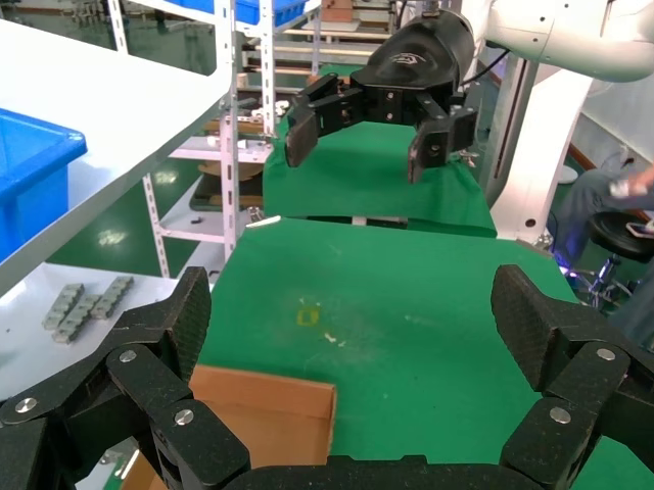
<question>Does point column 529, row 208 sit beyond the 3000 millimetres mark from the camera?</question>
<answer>no</answer>
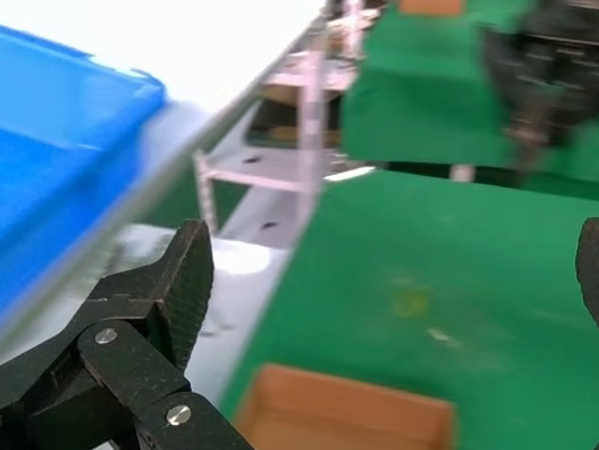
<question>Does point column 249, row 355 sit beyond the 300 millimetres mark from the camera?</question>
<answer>yes</answer>
